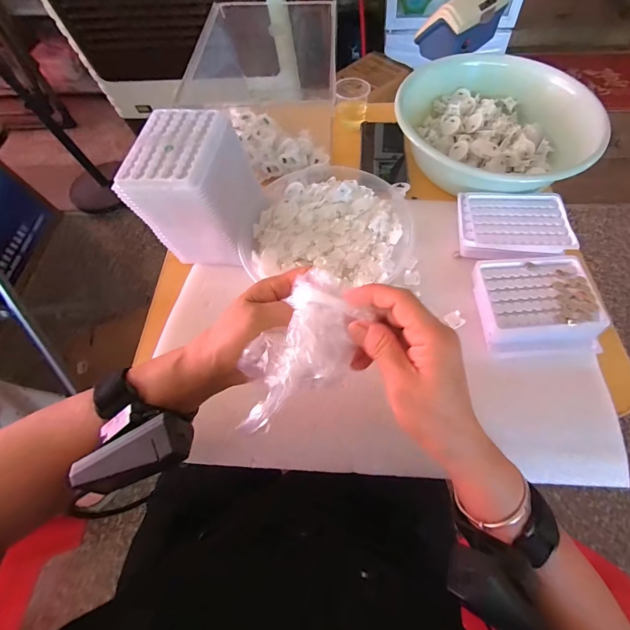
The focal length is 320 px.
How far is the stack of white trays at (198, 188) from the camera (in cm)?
41.7
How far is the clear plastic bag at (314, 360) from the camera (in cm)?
23.9
